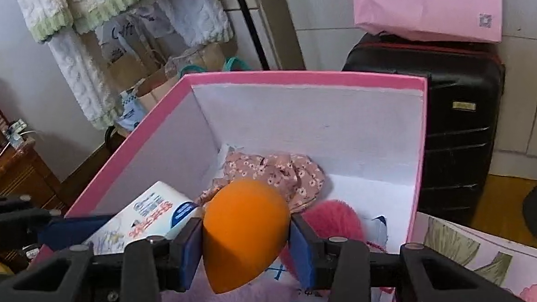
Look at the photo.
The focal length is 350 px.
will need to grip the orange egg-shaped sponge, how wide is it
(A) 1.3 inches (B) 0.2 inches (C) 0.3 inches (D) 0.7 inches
A
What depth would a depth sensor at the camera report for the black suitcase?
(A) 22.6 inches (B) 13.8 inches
A
